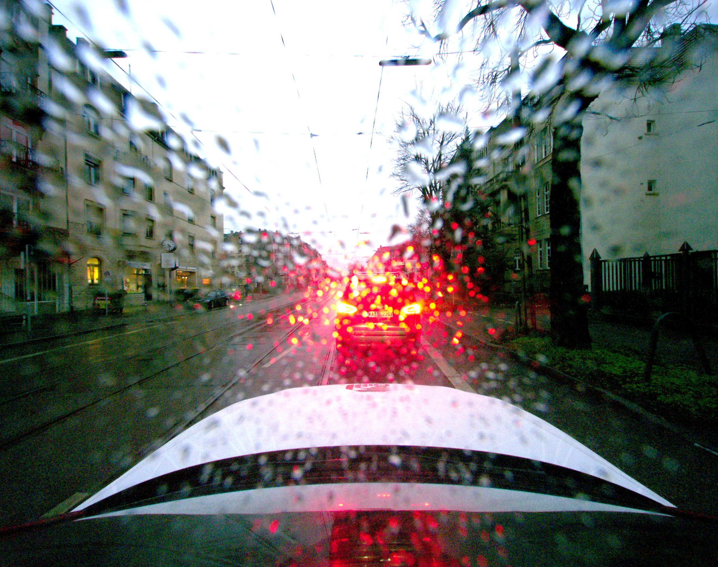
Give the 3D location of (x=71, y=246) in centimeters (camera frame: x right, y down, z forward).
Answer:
(-1858, -220, 1703)

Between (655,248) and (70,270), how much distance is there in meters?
37.3

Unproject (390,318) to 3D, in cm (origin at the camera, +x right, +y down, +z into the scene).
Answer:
(52, 70, 524)

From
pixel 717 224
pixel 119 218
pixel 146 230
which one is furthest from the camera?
pixel 146 230

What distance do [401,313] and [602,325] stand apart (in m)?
7.13

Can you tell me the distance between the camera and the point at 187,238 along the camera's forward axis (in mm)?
29448

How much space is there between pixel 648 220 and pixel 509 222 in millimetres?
8900

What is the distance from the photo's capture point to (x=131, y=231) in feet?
68.9

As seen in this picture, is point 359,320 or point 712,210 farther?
point 712,210

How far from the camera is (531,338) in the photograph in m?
6.06

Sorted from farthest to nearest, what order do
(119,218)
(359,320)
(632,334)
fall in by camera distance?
(119,218) > (632,334) > (359,320)

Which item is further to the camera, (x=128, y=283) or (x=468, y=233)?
(x=128, y=283)

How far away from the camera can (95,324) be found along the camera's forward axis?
12.1 meters

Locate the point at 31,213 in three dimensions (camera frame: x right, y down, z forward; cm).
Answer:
(-1873, -382, 1512)

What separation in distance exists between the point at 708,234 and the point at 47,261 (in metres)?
38.1

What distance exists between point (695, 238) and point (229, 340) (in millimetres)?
25020

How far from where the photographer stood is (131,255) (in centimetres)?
2122

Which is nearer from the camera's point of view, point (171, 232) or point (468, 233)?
point (468, 233)

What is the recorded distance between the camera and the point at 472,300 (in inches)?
770

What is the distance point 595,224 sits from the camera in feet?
56.3

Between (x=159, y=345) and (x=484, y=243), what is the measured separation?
2127 centimetres

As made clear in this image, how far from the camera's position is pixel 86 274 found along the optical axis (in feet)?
58.9

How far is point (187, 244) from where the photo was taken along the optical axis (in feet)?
96.6
